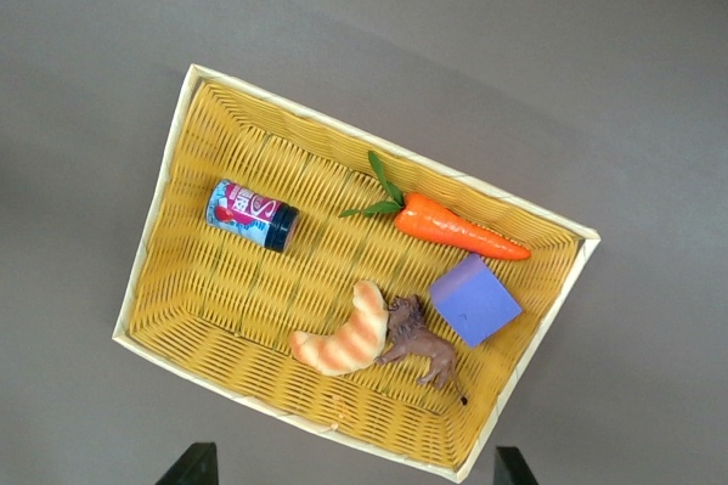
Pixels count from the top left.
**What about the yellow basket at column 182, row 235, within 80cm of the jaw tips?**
Yep

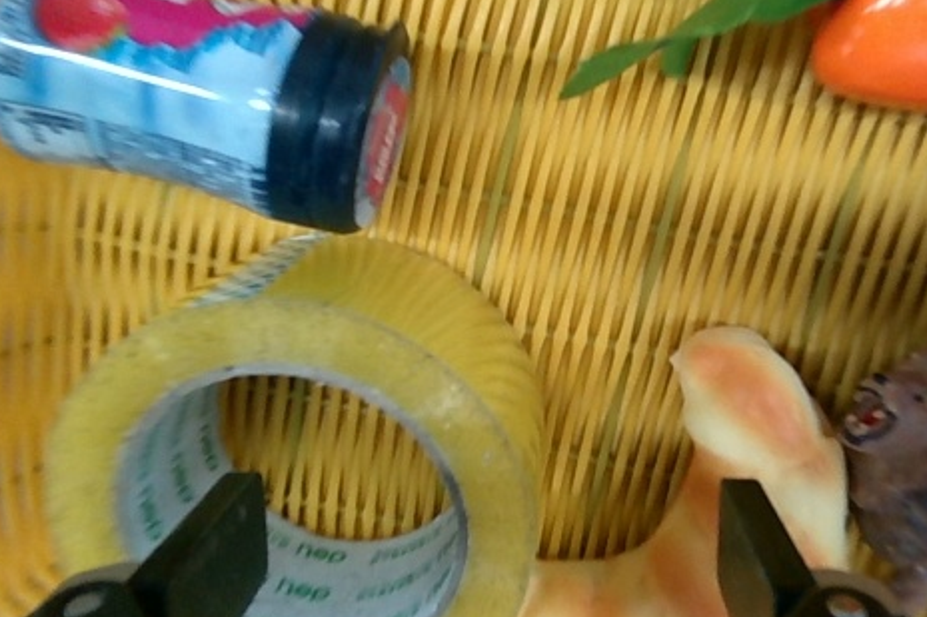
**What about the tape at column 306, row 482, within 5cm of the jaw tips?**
Nope

